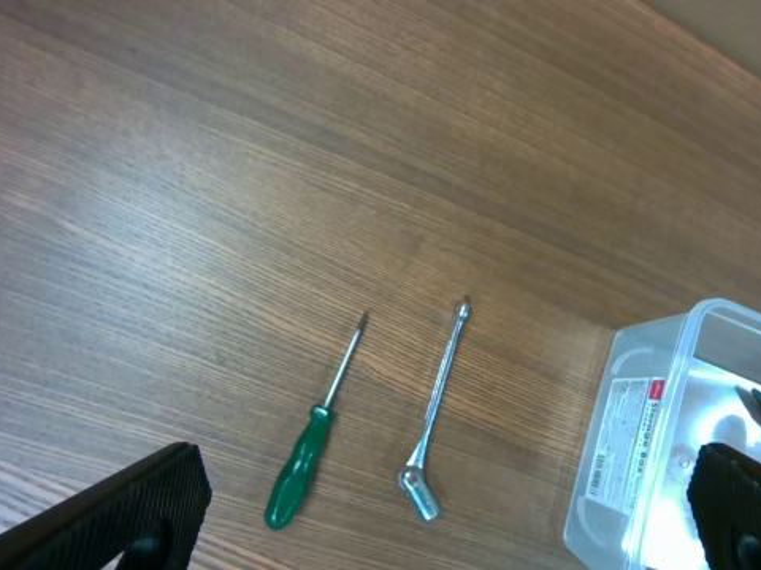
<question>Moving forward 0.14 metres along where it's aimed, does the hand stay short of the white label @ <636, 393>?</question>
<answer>yes</answer>
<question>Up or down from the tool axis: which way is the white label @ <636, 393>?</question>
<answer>down</answer>
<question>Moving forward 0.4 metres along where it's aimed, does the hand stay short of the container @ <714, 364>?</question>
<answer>no</answer>
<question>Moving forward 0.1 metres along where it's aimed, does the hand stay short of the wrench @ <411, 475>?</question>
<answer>yes</answer>
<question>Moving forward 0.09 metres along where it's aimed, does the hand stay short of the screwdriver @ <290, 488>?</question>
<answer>yes</answer>
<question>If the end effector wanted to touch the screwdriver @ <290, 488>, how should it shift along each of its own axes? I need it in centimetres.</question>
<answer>10 centimetres to the left, 17 centimetres down, 15 centimetres forward</answer>
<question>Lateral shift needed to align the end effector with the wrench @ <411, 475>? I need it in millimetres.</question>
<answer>26 millimetres to the left</answer>
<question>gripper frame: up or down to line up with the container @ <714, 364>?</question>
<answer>down</answer>
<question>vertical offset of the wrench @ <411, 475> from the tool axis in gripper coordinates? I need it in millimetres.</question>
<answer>180 millimetres down</answer>
